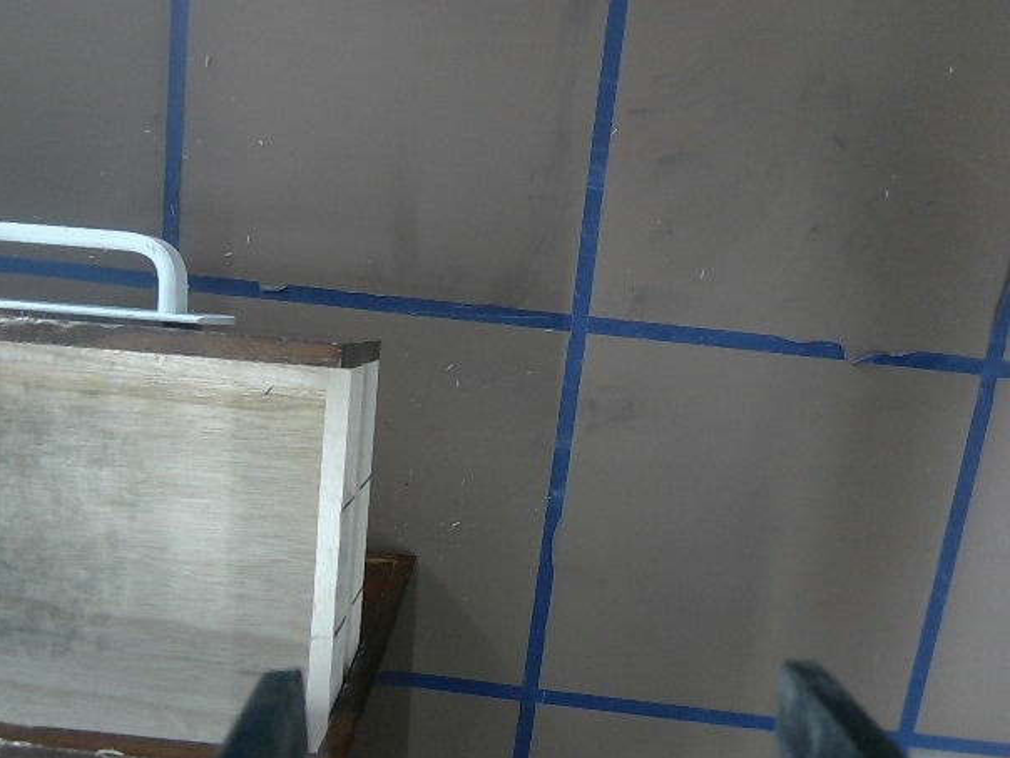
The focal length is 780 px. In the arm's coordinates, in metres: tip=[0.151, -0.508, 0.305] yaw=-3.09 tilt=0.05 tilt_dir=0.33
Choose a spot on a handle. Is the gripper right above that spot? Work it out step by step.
Handle: pixel (168, 263)
Going straight down, the gripper lands at: (527, 439)
Gap right in the picture ≈ -0.140 m
Gap up in the picture ≈ 0.098 m
Picture right, in the arm's axes = (cos(yaw), sin(yaw)) = (cos(-3.09), sin(-3.09)) = (-0.999, -0.052)
Picture up, in the arm's axes = (-sin(yaw), cos(yaw)) = (0.052, -0.999)
Move = gap right × picture right + gap up × picture up = -0.140 × (-0.999, -0.052) + 0.098 × (0.052, -0.999) = (0.145, -0.091) m
Goal = tip + move = (0.151, -0.508) + (0.145, -0.091) = (0.296, -0.599) m
Distance to move = √(0.145² + (-0.091)²) = 0.171 m
Lined up (within 0.02 m)? 0.171 ≥ 0.02, so no
